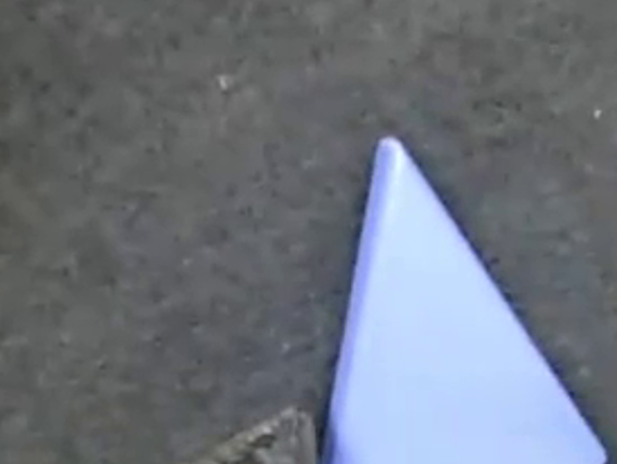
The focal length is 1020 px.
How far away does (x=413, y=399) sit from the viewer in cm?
12.7

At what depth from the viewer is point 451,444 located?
5.06 inches

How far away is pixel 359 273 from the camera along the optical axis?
0.414 feet

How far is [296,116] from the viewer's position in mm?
125

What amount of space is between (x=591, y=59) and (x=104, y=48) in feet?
0.194

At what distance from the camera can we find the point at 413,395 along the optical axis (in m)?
0.127

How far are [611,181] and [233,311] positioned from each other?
0.168ft

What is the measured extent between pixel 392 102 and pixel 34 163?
43 millimetres

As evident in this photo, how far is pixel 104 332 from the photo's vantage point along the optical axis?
0.411 feet

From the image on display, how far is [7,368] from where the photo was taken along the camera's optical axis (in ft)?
0.408

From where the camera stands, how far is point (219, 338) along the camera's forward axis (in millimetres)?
127

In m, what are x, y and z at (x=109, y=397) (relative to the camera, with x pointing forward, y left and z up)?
(0.126, 0.024, -0.020)

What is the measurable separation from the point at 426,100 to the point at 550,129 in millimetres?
16

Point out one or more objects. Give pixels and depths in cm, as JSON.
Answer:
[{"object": "table", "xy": [7, 57], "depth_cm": 12.1}, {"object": "violet triangle", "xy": [433, 397], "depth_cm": 12.7}]

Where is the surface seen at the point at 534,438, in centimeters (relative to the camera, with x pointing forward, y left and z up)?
(13.0, -2.9, -2.7)
